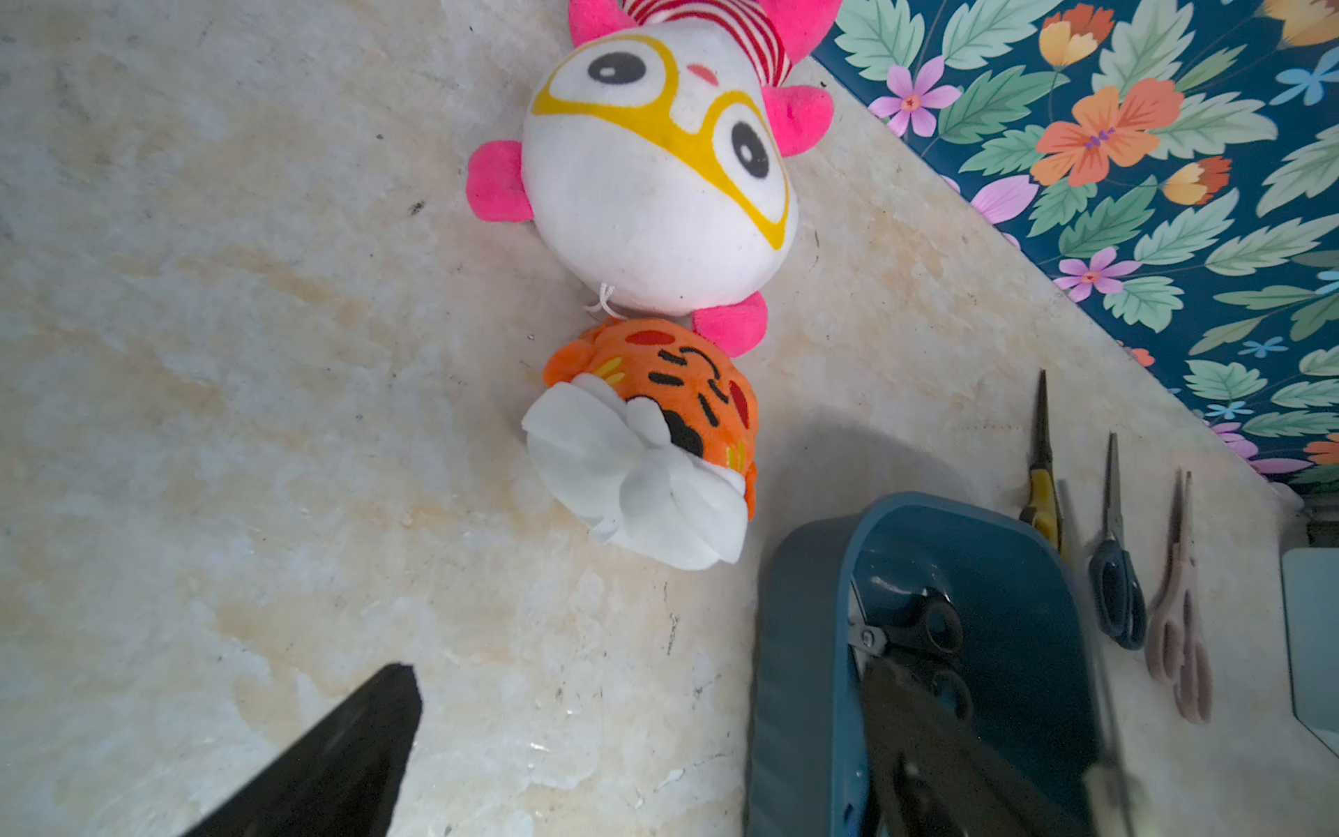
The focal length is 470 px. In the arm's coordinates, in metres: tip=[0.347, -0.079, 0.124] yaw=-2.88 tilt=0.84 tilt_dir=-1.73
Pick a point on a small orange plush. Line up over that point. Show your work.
Small orange plush: at (653, 427)
Spot straight below the gripper: (534, 626)
Offset right in the image ≈ 0.021 m
Offset up in the image ≈ 0.065 m
Image right, in the arm's axes = (cos(yaw), sin(yaw)) = (cos(-2.88), sin(-2.88)) = (-0.966, -0.259)
Image up, in the arm's axes = (-sin(yaw), cos(yaw)) = (0.259, -0.966)
Move = offset right × image right + offset up × image up = 0.021 × (-0.966, -0.259) + 0.065 × (0.259, -0.966) = (-0.003, -0.068) m
Goal = tip + move = (0.347, -0.079) + (-0.003, -0.068) = (0.344, -0.147) m
Distance to move = √((-0.003)² + (-0.068)²) = 0.068 m
Lined up already (within 0.02 m)? 0.068 ≥ 0.02, so no
